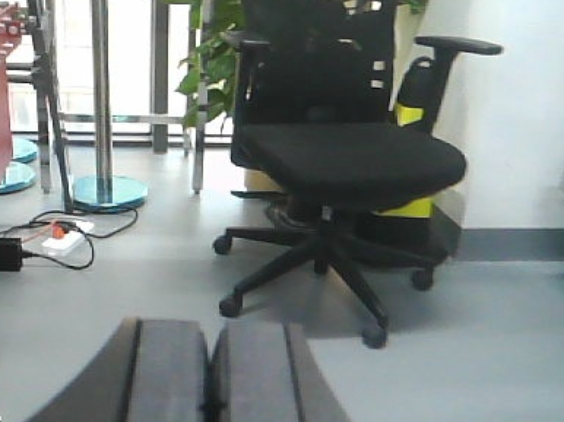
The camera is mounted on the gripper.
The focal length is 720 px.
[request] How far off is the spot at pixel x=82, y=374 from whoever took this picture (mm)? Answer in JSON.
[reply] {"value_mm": 99}
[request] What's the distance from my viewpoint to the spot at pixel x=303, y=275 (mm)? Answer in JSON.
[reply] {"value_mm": 2160}
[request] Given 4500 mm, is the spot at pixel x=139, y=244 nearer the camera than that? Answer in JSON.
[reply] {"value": true}
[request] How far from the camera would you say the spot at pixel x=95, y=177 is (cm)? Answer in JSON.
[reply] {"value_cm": 253.3}
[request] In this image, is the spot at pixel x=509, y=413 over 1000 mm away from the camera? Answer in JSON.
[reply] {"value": true}
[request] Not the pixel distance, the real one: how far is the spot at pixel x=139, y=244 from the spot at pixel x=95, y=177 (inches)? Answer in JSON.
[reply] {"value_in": 16.4}
